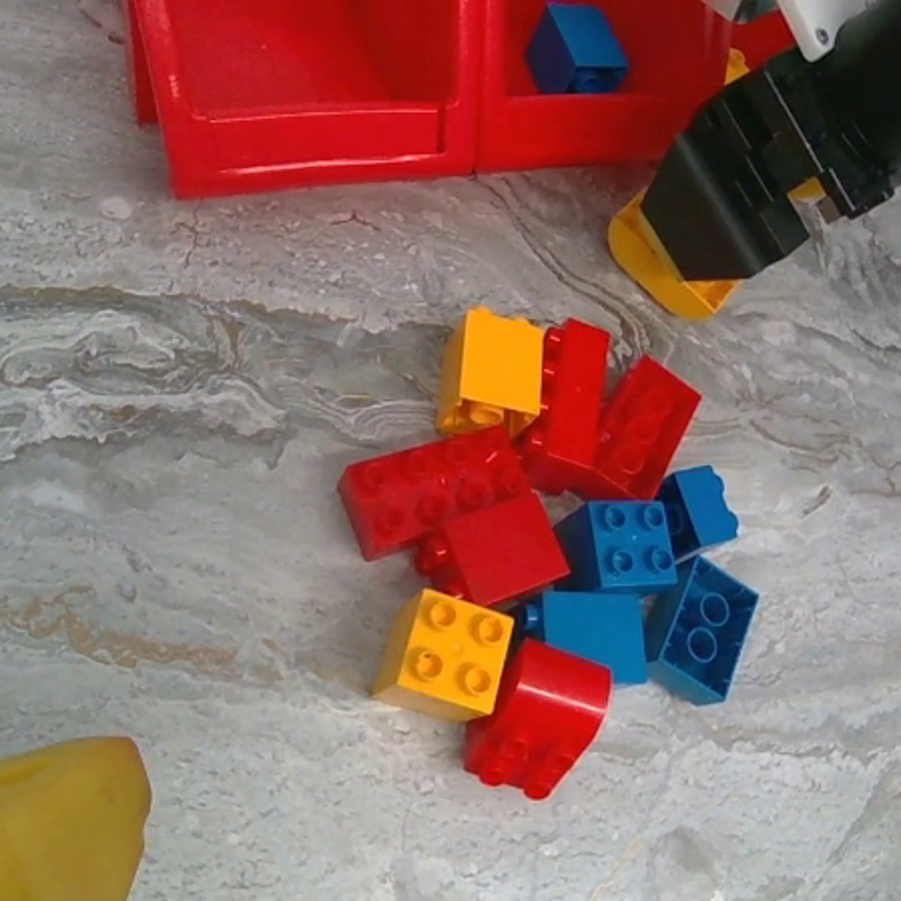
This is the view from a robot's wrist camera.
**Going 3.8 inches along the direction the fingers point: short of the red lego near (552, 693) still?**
yes

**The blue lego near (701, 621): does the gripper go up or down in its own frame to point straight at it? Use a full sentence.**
For pointing at the blue lego near (701, 621), the required vertical shift in the gripper's frame is down.

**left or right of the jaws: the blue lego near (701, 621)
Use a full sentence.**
Compared with the jaws, the blue lego near (701, 621) is off to the right.

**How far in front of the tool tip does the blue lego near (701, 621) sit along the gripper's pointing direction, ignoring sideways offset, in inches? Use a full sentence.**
Along where the gripper points, the separation between its tips and the blue lego near (701, 621) is 7.2 inches.

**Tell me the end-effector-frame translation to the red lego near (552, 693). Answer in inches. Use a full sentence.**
The fingertips will meet the red lego near (552, 693) after a gripper-frame move of 0.2 inches right, 3.7 inches down and 5.0 inches forward.

